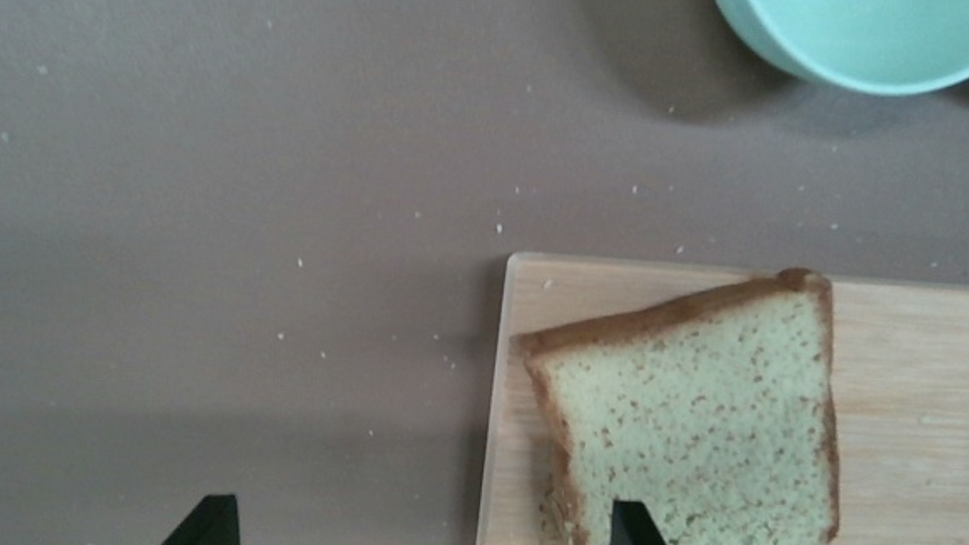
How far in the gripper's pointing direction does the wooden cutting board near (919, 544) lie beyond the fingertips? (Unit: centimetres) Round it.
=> 11 cm.
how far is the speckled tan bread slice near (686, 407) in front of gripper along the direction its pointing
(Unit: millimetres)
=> 75 mm.
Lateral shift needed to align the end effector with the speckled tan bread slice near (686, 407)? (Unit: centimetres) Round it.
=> Right 9 cm.
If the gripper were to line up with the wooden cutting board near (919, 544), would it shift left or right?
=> Right.
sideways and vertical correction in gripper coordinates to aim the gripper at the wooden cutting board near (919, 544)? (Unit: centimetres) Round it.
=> Right 21 cm; down 7 cm.
